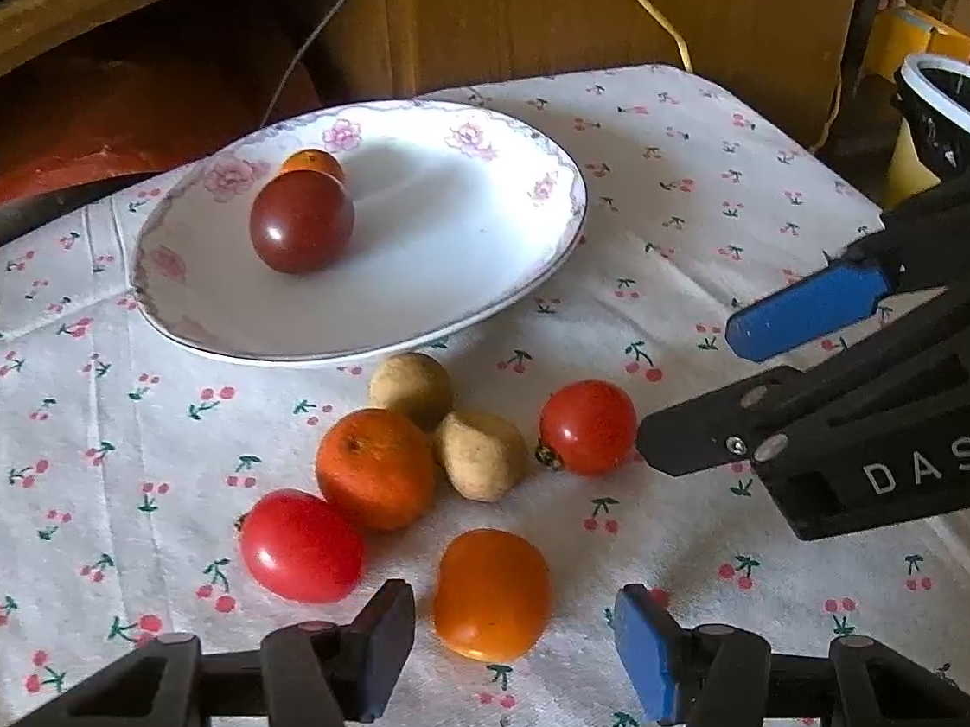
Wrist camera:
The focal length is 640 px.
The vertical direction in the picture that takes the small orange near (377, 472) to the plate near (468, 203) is up.
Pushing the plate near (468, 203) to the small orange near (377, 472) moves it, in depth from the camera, closer
